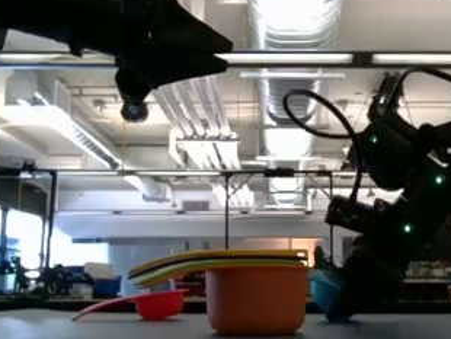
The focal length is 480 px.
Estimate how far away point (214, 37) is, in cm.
44.6
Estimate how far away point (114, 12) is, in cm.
42.0
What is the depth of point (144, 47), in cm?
46.7
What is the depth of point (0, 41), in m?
0.432
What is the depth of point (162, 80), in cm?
47.9
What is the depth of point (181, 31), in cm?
43.2
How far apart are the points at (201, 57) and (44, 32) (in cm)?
14.3
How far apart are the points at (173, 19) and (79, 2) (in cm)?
8.1
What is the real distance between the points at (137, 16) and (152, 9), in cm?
2.8
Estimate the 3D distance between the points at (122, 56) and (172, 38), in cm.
5.6
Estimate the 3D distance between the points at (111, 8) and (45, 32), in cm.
6.5
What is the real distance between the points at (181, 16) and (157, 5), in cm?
3.0
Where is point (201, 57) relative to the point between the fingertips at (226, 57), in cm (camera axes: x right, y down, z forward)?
-2.6, -0.4, 1.0
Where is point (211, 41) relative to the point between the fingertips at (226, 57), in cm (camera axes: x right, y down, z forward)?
-1.1, -0.5, -2.6
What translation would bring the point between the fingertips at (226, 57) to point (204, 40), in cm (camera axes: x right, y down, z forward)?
-1.7, -0.5, -3.0
